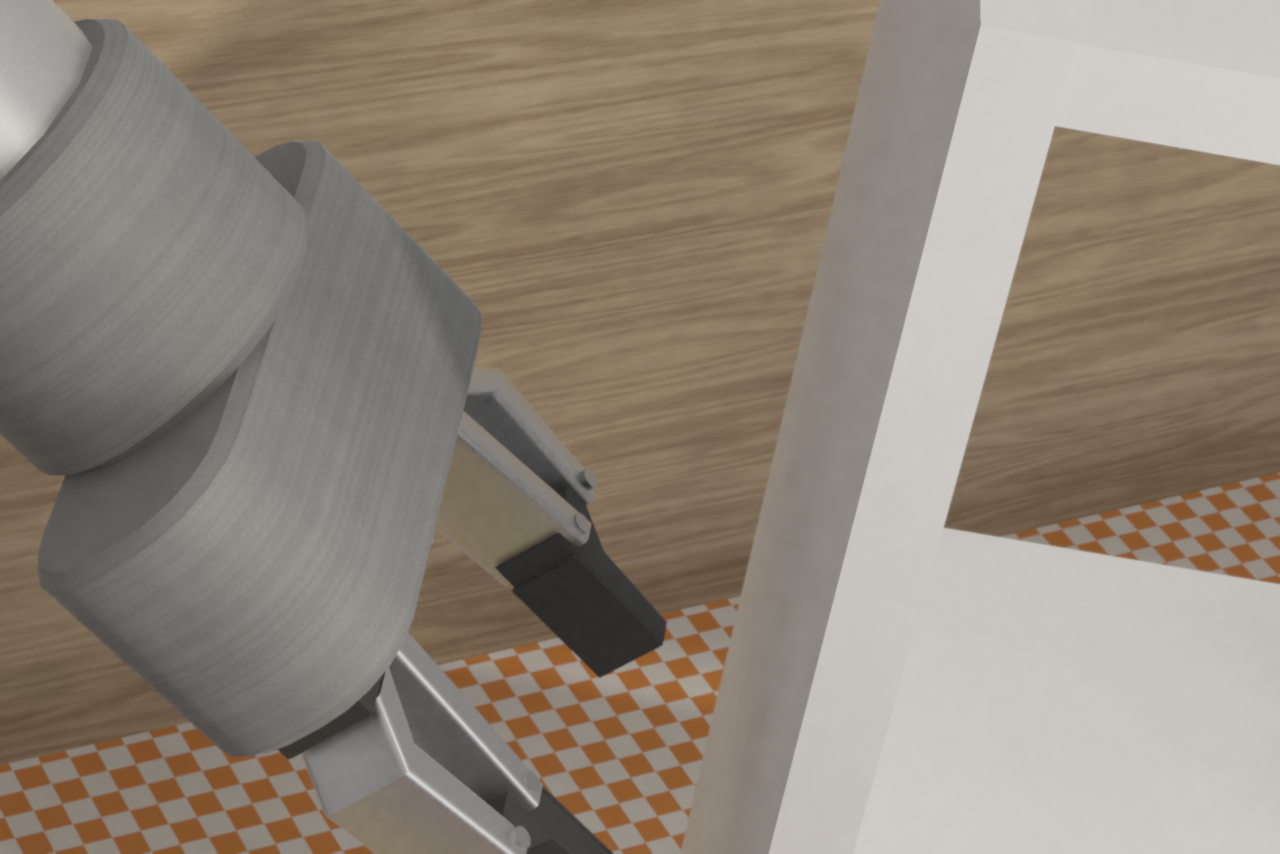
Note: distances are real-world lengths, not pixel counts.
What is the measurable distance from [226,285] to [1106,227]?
56.4 cm

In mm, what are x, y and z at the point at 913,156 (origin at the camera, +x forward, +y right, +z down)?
(595, 47, -47)

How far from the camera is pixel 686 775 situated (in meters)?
1.048

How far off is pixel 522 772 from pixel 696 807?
0.162 metres

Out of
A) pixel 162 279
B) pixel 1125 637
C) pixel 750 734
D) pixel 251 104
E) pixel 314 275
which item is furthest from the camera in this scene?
pixel 251 104

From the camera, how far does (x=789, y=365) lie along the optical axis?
3.647 ft

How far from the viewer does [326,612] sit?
628 mm

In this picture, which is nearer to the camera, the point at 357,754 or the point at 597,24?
the point at 357,754

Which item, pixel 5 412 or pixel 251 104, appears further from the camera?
pixel 251 104

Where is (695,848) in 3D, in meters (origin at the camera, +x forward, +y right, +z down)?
(0.810, 0.013, 0.099)

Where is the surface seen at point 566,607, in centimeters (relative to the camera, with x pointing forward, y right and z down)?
(74.1, -1.6, 3.9)

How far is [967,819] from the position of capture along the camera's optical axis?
2.330 ft

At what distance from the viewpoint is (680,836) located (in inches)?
40.43

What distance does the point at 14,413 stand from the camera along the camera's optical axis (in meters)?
0.637

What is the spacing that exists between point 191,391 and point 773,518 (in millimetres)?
165

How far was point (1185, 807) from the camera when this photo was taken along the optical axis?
2.375ft

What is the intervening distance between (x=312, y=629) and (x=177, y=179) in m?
0.085

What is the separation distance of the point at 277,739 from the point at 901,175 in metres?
0.155

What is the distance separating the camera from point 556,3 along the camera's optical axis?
971 millimetres

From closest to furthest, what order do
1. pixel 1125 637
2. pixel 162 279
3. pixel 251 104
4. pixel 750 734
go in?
pixel 162 279 < pixel 750 734 < pixel 1125 637 < pixel 251 104

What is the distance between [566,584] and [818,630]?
127mm

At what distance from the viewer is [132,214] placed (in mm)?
620

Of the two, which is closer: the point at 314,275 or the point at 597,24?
the point at 314,275
